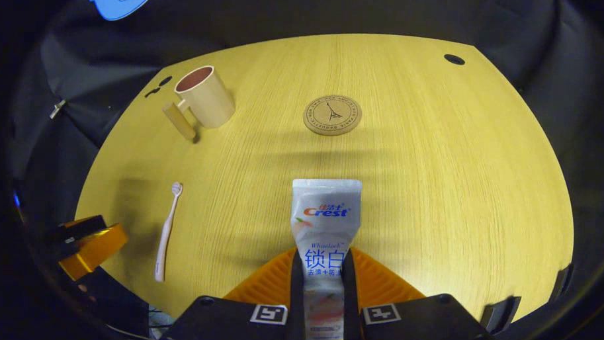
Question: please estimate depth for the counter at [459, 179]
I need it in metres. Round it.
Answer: ~0.23 metres.

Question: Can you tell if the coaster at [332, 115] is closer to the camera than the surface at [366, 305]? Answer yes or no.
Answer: No.

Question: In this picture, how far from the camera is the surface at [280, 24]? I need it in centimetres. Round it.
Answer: ~45 centimetres.

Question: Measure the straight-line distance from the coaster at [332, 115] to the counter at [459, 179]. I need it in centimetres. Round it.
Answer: ~22 centimetres.

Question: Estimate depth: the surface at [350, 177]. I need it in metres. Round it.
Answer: ~0.27 metres.

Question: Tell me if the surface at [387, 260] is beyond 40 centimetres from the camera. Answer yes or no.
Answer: No.

